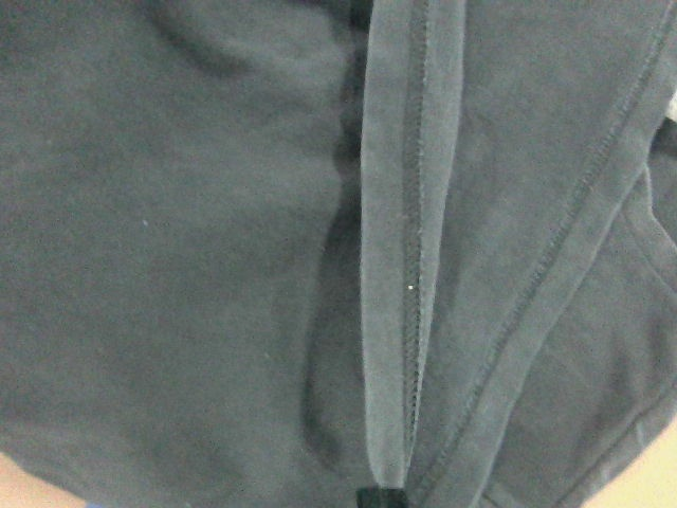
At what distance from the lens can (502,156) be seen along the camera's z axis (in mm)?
198

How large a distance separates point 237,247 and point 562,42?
0.158m

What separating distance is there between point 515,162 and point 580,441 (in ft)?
0.391

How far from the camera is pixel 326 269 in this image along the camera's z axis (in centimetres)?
17.8

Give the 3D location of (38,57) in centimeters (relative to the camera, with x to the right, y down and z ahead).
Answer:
(-10.0, -6.5, 16.2)

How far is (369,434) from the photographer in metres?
0.173

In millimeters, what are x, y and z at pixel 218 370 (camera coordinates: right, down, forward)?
(-42, 41, 169)

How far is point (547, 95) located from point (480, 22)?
0.040 meters

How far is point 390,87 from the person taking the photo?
0.180 metres

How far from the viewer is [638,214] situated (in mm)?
209

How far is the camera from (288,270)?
17.5 centimetres

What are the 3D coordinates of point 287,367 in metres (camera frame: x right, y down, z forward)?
(-0.019, 0.041, 0.175)

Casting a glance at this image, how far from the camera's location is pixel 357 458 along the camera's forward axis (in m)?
0.178

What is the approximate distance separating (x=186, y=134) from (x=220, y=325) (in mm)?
67

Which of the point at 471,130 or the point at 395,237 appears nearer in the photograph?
the point at 395,237

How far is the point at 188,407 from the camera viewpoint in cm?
16.7

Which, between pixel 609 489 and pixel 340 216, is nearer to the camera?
pixel 340 216

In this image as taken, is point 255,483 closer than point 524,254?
Yes

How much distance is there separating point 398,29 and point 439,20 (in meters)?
0.017

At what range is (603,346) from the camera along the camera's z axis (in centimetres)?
20.6

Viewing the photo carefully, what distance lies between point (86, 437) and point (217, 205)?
9.0 centimetres
